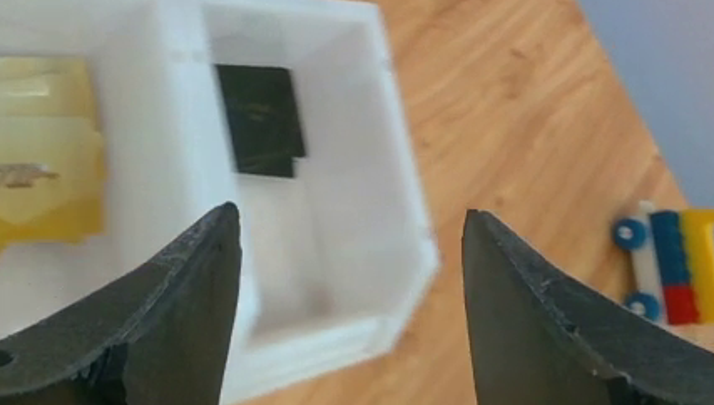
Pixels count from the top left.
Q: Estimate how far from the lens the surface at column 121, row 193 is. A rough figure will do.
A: 33 cm.
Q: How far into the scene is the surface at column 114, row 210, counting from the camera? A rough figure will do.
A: 33 cm.
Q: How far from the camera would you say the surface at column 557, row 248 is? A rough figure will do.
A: 57 cm.
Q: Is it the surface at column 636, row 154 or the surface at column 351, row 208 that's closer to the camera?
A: The surface at column 351, row 208.
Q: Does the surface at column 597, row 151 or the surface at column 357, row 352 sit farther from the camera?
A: The surface at column 597, row 151.
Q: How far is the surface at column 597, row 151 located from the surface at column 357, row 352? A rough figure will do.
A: 37 cm.
